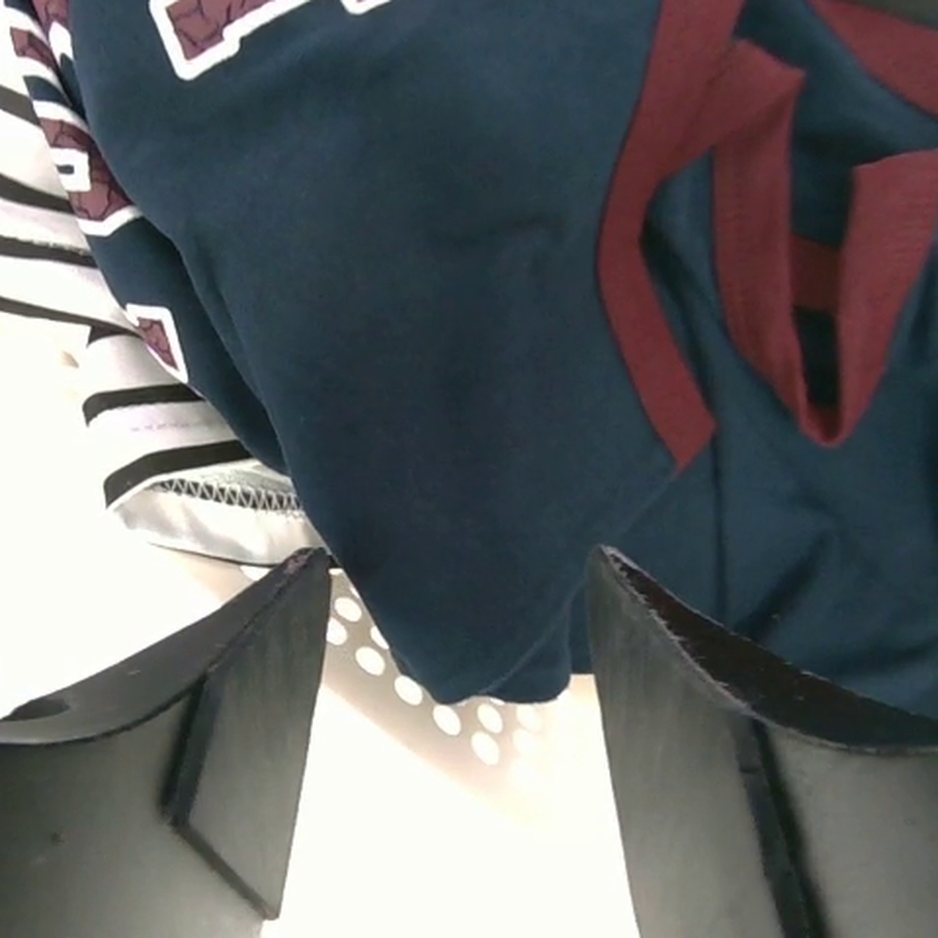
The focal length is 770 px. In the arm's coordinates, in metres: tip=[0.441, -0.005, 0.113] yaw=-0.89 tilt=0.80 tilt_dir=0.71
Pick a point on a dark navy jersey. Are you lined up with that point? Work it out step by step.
Dark navy jersey: at (671, 282)
Where the gripper would land if it went straight down: (456, 559)
Offset right in the image: about 0.052 m
Offset up in the image: about 0.062 m
Image right, in the arm's axes = (cos(yaw), sin(yaw)) = (cos(-0.89), sin(-0.89)) = (0.629, -0.777)
Image up, in the arm's axes = (-sin(yaw), cos(yaw)) = (0.777, 0.629)
Move = offset right * image right + offset up * image up = 0.052 * (0.629, -0.777) + 0.062 * (0.777, 0.629) = (0.081, -0.001) m
Goal = tip + move = (0.441, -0.005) + (0.081, -0.001) = (0.522, -0.006) m
Distance to move = sqrt(0.081^2 + (-0.001)^2) = 0.081 m
Lined up (within 0.02 m)? 0.081 >= 0.02, so no
